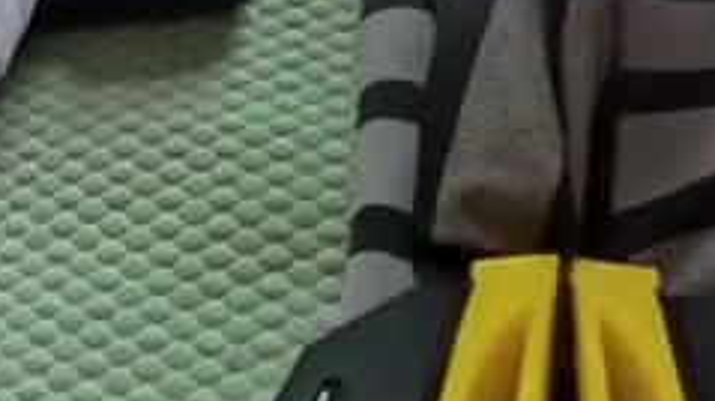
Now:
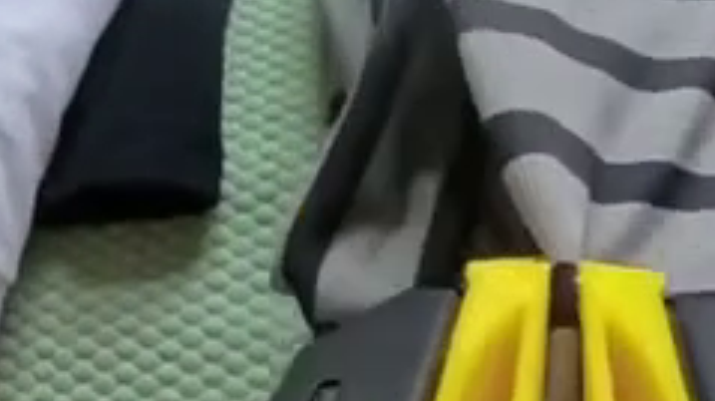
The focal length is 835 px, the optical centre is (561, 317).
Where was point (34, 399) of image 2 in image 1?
[11, 203]
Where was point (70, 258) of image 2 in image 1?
[70, 59]
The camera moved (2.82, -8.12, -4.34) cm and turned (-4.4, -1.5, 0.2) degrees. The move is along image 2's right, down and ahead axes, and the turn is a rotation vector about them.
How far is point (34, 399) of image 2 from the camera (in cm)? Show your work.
In image 1: (11, 203)
Lens distortion: too large to triangulate
Estimated depth ≈ 26.8 cm
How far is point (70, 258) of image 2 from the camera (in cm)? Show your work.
In image 1: (70, 59)
Lens distortion: too large to triangulate
Estimated depth ≈ 28.4 cm
